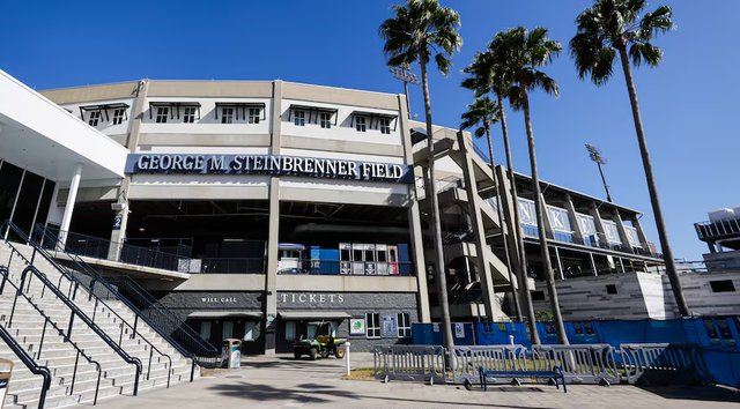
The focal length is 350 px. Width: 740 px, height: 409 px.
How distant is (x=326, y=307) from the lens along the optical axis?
22594 millimetres

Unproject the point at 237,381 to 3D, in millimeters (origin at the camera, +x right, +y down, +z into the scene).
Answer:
(-4303, 5768, 11484)

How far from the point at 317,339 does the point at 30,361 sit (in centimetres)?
1580

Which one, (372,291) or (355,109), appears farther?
(355,109)

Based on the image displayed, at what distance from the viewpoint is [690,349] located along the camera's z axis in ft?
34.2

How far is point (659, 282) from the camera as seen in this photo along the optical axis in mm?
29562

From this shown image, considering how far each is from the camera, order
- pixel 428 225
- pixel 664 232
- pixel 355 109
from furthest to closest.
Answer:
pixel 428 225 → pixel 355 109 → pixel 664 232

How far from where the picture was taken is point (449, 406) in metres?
8.08

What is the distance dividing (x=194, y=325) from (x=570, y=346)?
67.2 feet

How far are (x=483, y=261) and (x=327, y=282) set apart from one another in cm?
1083

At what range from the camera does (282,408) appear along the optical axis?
7.83 meters

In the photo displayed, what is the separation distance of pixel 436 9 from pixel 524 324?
16.8m

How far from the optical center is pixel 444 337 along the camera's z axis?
47.6ft

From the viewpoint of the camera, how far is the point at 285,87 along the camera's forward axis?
2688cm

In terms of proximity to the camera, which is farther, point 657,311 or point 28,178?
point 657,311

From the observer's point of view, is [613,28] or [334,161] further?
[334,161]

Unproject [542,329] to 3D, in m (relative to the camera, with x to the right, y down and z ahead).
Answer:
(9.19, 6.67, 18.80)

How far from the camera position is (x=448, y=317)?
14938 mm

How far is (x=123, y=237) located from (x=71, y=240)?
8.67ft

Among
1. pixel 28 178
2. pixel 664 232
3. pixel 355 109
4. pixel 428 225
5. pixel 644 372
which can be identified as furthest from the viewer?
pixel 428 225

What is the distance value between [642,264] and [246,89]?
53.6 m

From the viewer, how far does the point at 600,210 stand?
161 ft

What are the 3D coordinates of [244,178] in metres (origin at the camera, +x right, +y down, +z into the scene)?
(-8.51, -1.77, 23.98)
